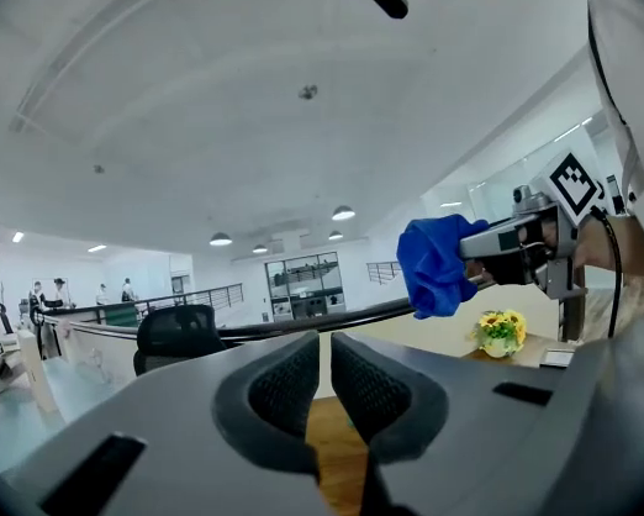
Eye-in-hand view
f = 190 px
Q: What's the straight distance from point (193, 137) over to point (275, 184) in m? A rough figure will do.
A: 1.9m.
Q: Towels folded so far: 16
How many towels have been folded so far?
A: 16 towels
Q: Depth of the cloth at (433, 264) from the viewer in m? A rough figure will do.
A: 0.2m.
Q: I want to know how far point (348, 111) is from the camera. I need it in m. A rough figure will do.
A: 2.3m.
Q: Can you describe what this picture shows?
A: A wrist camera looks past dark gripper fingers into a bright white indoor space, with a blue cloth held by another gripper on the right, yellow flowers, an office chair and a few people in the background.
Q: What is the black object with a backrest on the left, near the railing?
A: An office chair
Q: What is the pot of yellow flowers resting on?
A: A wooden surface
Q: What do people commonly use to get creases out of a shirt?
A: An iron
